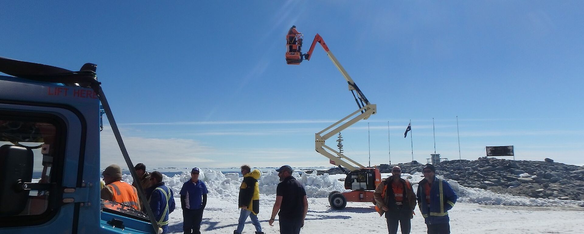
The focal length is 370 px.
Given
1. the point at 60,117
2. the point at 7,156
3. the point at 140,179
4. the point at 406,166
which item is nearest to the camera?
the point at 7,156

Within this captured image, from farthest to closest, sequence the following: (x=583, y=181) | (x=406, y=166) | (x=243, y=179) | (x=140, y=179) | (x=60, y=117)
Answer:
(x=406, y=166), (x=583, y=181), (x=243, y=179), (x=140, y=179), (x=60, y=117)

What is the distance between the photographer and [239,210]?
13.1m

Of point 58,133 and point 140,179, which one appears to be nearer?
point 58,133

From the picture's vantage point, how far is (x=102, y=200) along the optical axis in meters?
3.22

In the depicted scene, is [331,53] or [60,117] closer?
[60,117]

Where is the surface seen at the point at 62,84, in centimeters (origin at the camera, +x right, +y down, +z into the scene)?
(-158, -22, 254)

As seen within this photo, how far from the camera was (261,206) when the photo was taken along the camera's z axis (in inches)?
589

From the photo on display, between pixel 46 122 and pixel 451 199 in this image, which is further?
pixel 451 199

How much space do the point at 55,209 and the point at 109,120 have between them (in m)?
0.65

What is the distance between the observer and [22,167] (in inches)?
83.6

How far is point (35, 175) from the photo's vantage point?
2.26 metres

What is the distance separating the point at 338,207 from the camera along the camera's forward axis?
47.8ft

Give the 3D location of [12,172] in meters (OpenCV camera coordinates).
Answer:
(-1.58, 0.31, 2.08)

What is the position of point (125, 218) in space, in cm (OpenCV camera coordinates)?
(-135, 82, 297)

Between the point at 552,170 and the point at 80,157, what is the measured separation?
3747cm

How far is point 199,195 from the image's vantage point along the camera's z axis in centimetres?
774

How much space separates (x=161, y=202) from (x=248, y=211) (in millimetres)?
3288

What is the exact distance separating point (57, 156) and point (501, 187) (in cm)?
2596

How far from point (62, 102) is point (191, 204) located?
568 cm

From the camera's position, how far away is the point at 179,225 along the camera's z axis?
10.2 metres

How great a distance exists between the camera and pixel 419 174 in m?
29.3

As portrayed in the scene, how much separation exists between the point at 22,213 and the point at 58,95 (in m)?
0.76
